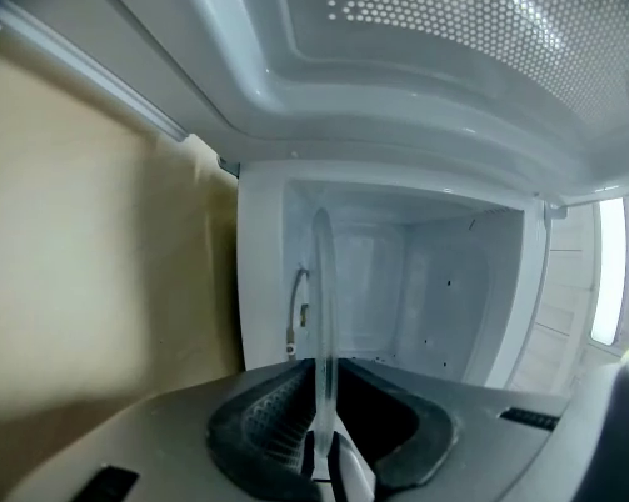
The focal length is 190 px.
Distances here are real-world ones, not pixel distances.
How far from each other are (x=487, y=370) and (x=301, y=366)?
0.158 m

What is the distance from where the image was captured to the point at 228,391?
6.2 centimetres

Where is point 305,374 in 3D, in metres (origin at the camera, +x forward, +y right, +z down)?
(0.083, -0.005, 0.062)

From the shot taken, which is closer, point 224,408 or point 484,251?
point 224,408

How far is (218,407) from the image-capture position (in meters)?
0.052

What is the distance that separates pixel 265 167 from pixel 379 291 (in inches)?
10.78

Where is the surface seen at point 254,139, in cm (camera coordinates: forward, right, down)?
(6.6, -2.3, -4.3)

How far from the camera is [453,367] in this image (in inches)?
5.75

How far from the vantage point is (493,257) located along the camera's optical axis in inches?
4.73

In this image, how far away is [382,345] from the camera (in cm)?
30.7

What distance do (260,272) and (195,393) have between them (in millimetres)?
63

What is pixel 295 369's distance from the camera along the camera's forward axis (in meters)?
0.084

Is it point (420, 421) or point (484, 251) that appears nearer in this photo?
point (420, 421)

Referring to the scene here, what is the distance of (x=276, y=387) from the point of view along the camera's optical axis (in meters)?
0.067

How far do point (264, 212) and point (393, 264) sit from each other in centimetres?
25.8

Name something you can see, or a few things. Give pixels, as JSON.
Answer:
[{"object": "clear glass turntable plate", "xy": [324, 314]}]

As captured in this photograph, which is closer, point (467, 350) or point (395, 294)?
point (467, 350)

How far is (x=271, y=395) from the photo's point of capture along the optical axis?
0.205ft
